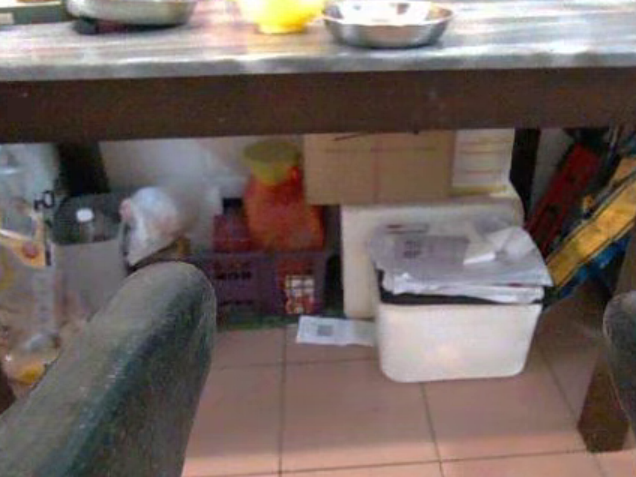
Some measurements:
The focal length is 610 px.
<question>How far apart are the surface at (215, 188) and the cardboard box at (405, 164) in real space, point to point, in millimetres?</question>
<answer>Around 481 millimetres, point to point.</answer>
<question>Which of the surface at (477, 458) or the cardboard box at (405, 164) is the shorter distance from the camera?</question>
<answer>The surface at (477, 458) sits closer.</answer>
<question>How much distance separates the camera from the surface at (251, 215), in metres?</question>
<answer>1.328 metres from the camera.</answer>
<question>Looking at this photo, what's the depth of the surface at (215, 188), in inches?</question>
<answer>The depth is 57.9 inches.</answer>
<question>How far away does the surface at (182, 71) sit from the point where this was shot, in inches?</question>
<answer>Depth: 26.2 inches.</answer>
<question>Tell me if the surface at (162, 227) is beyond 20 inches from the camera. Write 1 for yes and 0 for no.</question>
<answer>1</answer>
